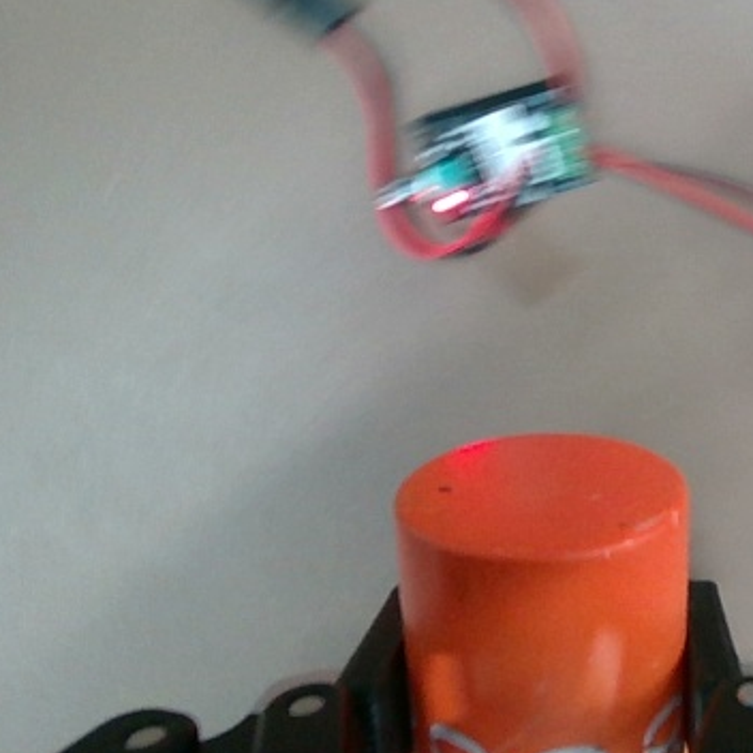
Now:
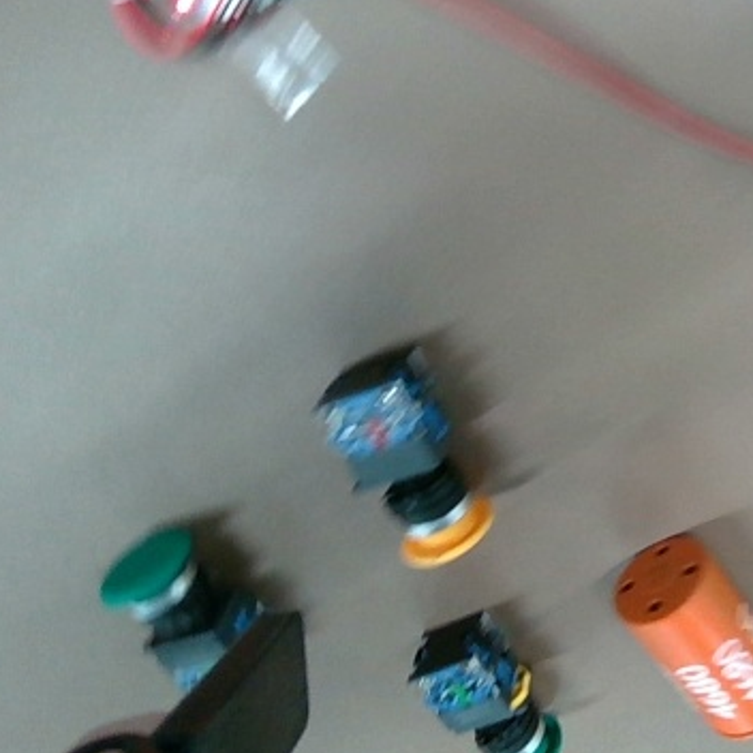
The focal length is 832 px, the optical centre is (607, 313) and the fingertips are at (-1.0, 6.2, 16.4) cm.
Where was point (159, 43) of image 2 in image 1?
[421, 248]
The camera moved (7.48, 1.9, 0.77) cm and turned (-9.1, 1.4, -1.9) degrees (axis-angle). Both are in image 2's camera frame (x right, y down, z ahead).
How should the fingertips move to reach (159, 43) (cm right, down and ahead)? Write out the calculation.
Same point in image 1: (421, 248)
Lens distortion: small
With the camera's turn undone = (421, 248) rotated by (9.1, -1.4, 1.9) degrees = (399, 105)
Shift in x = 399 − 159 = 240 px
Pixels from centre = 399 − 607 = -208 px
Depth = (focal length × move right − pixels from centre × move ahead) / shift = (832 × 7.48 − (-208) × 0.77) / 240 = (6223.36 − (-160.16)) / 240 = 6383.52 / 240 = 26.6 cm
Right of the camera ≈ -14.5 cm
Down from the camera ≈ -8.7 cm
Offset = (right, down, depth) − fingertips = (-14.5, -8.7, 26.6) − (-1.0, 6.2, 16.4) = (-13.5, -14.9, 10.2) cm
Would closing now pinch that exact spot? no
